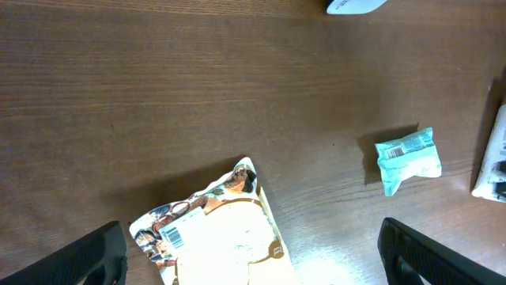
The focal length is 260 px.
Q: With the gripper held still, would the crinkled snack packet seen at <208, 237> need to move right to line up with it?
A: yes
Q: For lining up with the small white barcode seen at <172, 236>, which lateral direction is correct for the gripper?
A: left
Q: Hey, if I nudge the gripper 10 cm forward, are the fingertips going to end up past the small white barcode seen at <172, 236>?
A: no
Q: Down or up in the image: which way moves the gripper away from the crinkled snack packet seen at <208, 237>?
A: up
